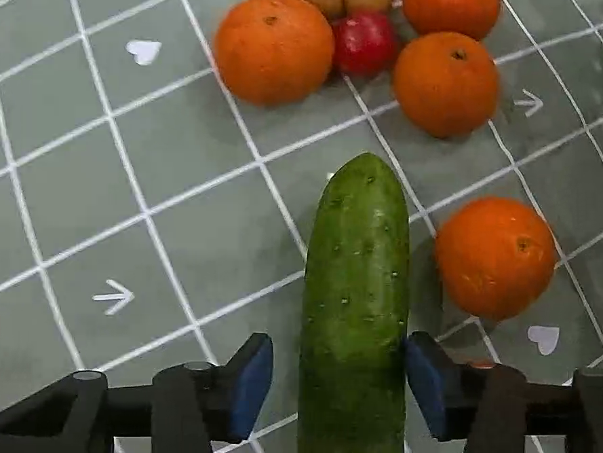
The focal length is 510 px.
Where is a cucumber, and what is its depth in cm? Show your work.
Pixel: (356, 262)
Opposite edges: (303, 317), (406, 320)
Size in the image = √((406 − 303)² + (320 − 317)²) = 103 px
Real size ≈ 3.1 cm
Distance from the camera = focal length × real size ÷ size in the image = 510 × 3.1 ÷ 103 = 15.3 cm
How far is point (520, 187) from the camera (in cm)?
21.2
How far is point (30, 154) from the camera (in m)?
0.186
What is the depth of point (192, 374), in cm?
10.0
